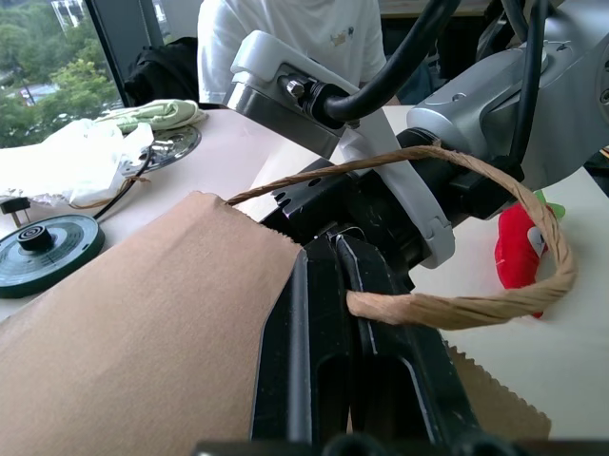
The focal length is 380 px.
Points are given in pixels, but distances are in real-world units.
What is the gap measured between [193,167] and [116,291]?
0.443 meters

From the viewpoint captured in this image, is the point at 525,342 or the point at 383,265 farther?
the point at 525,342

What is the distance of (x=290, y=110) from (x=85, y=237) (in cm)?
36.6

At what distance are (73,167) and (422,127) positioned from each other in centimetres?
46.2

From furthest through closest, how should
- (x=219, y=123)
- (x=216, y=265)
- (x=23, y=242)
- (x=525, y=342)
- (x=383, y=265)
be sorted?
(x=219, y=123) > (x=23, y=242) > (x=525, y=342) > (x=216, y=265) > (x=383, y=265)

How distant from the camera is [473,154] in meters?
0.157

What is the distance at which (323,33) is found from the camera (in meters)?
0.799

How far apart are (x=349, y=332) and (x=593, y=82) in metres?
0.167

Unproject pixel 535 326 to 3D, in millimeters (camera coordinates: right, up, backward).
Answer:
(173, -71, -277)

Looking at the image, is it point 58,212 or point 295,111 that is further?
point 58,212

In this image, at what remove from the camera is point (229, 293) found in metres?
0.108

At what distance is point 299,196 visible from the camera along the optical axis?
0.474 feet

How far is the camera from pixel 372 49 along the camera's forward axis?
2.815ft

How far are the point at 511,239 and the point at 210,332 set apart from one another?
0.890ft

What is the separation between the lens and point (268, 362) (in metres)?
0.059

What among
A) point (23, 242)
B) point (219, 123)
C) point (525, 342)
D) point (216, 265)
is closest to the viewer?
point (216, 265)

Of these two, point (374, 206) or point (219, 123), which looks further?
point (219, 123)

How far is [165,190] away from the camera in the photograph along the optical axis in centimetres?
49.2

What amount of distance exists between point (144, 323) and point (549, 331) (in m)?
0.285

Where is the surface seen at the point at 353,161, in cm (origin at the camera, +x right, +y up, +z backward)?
(1.9, 2.6, -14.1)

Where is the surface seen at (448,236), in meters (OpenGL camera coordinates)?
(0.057, -0.002, -0.149)

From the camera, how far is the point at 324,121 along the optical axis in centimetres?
11.3

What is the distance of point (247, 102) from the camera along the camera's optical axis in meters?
0.119
